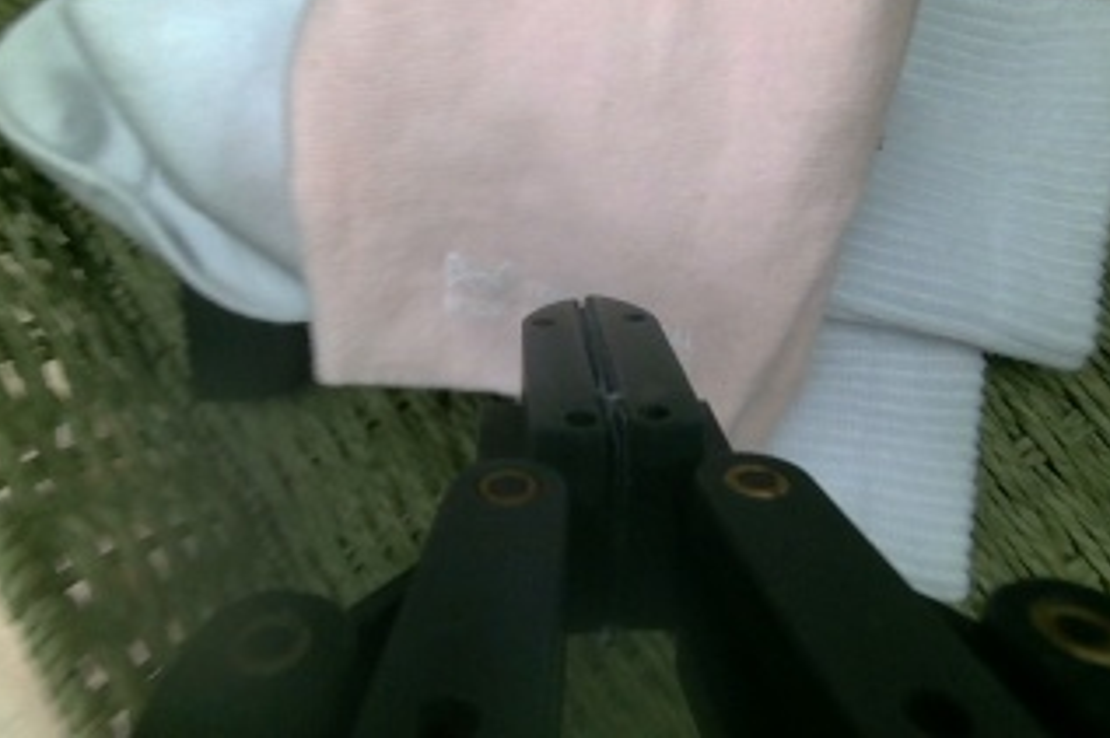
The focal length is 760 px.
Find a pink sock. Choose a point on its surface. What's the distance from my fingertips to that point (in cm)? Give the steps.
Where the fingertips would meet: pixel (577, 361), depth ≈ 11.2 cm
Pink sock: pixel (586, 173), depth ≈ 12.5 cm
Forward = object depth − fingertip depth = 12.5 − 11.2 = 1.3 cm
Right of the fingertips ≈ 0.3 cm
Down from the fingertips ≈ -3.0 cm
Total distance = √(forward² + right² + down²) = √(1.3² + 0.3² + (-3.0)²) = 3.3 cm
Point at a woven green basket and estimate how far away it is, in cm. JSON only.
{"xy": [155, 501], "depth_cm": 15.5}
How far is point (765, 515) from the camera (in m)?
0.067
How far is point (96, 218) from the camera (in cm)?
19.0
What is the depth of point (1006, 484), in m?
0.150
